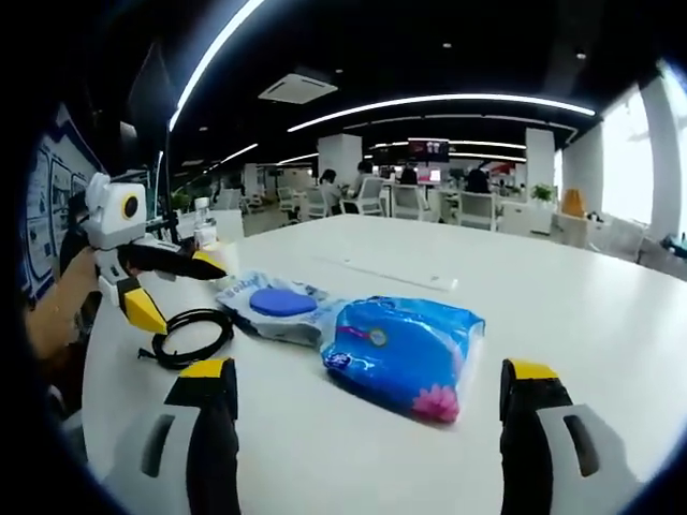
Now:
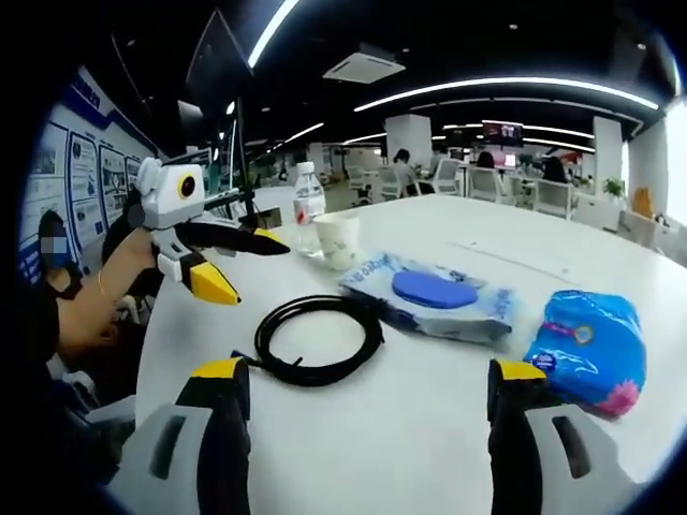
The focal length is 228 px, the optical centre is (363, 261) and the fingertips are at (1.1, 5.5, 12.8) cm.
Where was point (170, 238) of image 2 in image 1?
[111, 261]
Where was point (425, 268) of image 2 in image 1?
[284, 285]
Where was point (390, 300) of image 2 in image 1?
[240, 311]
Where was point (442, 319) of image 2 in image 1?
[270, 323]
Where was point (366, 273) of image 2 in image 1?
[237, 290]
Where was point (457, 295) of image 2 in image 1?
[295, 305]
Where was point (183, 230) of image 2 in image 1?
[124, 252]
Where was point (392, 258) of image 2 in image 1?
[260, 277]
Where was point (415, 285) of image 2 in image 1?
[265, 299]
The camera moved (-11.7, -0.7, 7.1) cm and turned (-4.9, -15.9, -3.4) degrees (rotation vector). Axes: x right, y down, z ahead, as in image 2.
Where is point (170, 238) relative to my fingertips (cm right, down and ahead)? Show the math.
Same point in image 1: (111, 261)
Lens distortion: too large to triangulate
Depth ≈ 16.8 cm
Right of the camera ≈ -19.7 cm
Down from the camera ≈ -2.3 cm
From the fingertips = (right, down, depth) - fingertips = (-19.7, -2.3, 16.8) - (1.1, 5.5, 12.8) = (-20.8, -7.8, 4.0) cm
Is that point where the fingertips would close? no
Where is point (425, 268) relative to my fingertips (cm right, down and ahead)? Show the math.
Same point in image 1: (284, 285)
Lens distortion: too large to triangulate
Depth ≈ 31.4 cm
Right of the camera ≈ 8.8 cm
Down from the camera ≈ 1.0 cm
From the fingertips = (right, down, depth) - fingertips = (8.8, 1.0, 31.4) - (1.1, 5.5, 12.8) = (7.7, -4.5, 18.6) cm
Is that point where the fingertips would close? no
